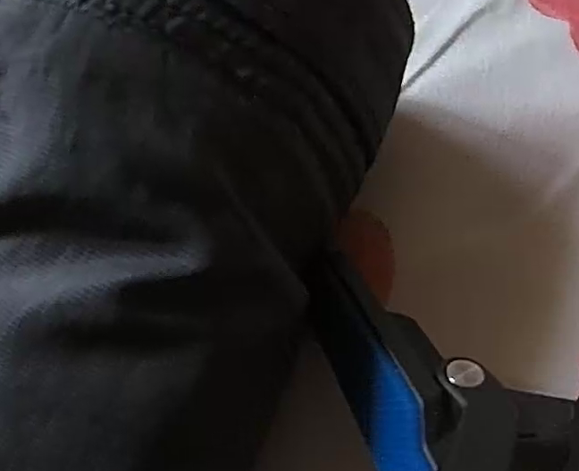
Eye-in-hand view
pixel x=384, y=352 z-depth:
9.1 cm
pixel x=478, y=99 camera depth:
13.6 cm
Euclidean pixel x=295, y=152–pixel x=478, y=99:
6.8 cm
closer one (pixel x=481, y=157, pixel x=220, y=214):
pixel x=220, y=214
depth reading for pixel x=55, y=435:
7.0 cm
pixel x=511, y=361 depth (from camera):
11.6 cm
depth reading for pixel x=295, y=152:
9.2 cm
